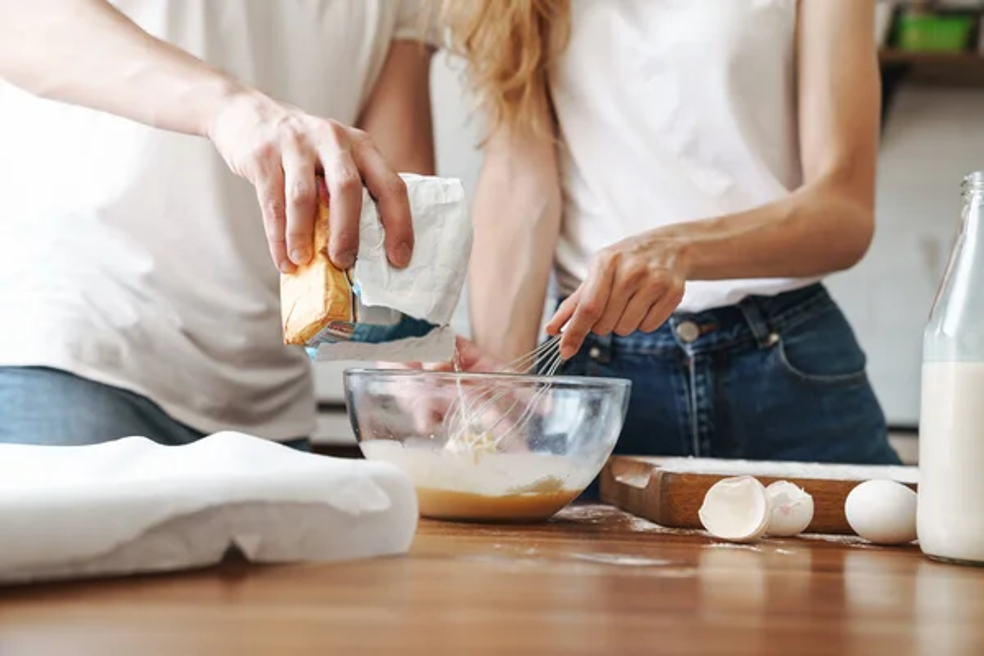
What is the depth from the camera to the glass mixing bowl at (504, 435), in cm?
93.0
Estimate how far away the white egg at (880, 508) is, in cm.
88.1
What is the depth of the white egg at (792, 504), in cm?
90.8
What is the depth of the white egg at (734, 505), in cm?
87.3
